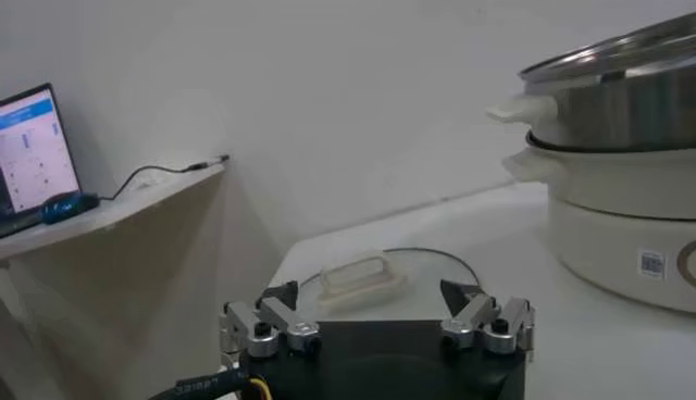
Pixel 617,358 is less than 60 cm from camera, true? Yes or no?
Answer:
yes
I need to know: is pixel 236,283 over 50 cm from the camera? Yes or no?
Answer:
yes
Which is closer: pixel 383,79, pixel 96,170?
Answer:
pixel 383,79
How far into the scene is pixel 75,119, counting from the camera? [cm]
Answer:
74.5 cm
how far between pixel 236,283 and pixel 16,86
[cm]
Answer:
61.2 cm
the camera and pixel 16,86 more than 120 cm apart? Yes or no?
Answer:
no
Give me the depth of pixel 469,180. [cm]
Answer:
70.9 cm
